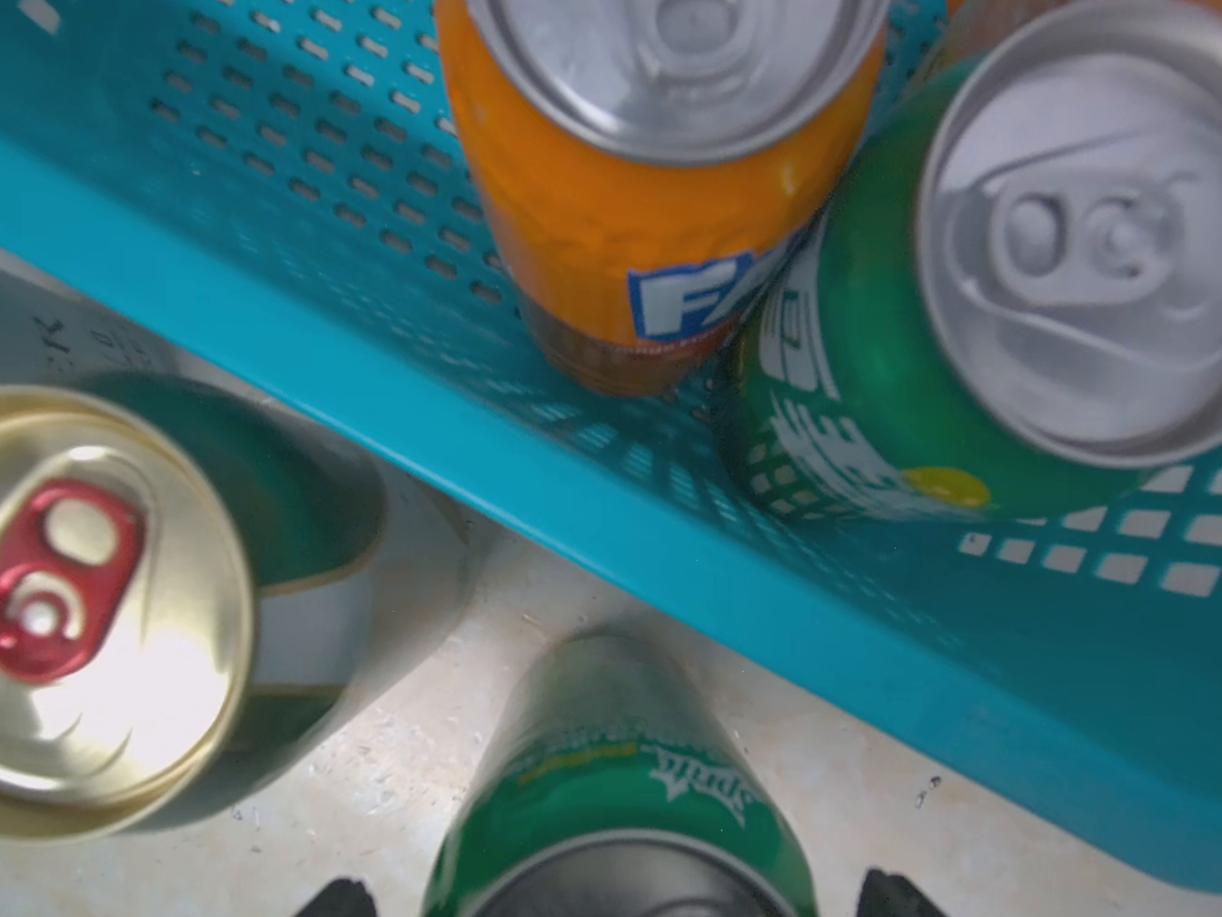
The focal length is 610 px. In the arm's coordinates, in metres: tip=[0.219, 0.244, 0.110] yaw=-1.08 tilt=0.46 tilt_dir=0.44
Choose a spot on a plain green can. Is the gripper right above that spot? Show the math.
Plain green can: pixel (630, 905)
Spot straight below the gripper: (623, 885)
Error right in the image ≈ 0.001 m
Error up in the image ≈ 0.004 m
Image right, in the arm's axes = (cos(yaw), sin(yaw)) = (cos(-1.08), sin(-1.08)) = (0.471, -0.882)
Image up, in the arm's axes = (-sin(yaw), cos(yaw)) = (0.882, 0.471)
Move = error right × image right + error up × image up = 0.001 × (0.471, -0.882) + 0.004 × (0.882, 0.471) = (0.004, 0.001) m
Target = tip + move = (0.219, 0.244) + (0.004, 0.001) = (0.223, 0.245) m
Length of the move = √(0.004² + 0.001²) = 0.004 m
Lined up (within 0.02 m)? 0.004 < 0.02, so yes
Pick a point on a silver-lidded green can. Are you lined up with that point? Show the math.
Silver-lidded green can: pixel (940, 337)
Spot straight below the gripper: (623, 885)
Error right in the image ≈ 0.038 m
Error up in the image ≈ 0.074 m
Image right, in the arm's axes = (cos(yaw), sin(yaw)) = (cos(-1.08), sin(-1.08)) = (0.471, -0.882)
Image up, in the arm's axes = (-sin(yaw), cos(yaw)) = (0.882, 0.471)
Move = error right × image right + error up × image up = 0.038 × (0.471, -0.882) + 0.074 × (0.882, 0.471) = (0.083, 0.001) m
Target = tip + move = (0.219, 0.244) + (0.083, 0.001) = (0.302, 0.245) m
Length of the move = √(0.083² + 0.001²) = 0.083 m
Lined up (within 0.02 m)? 0.083 ≥ 0.02, so no
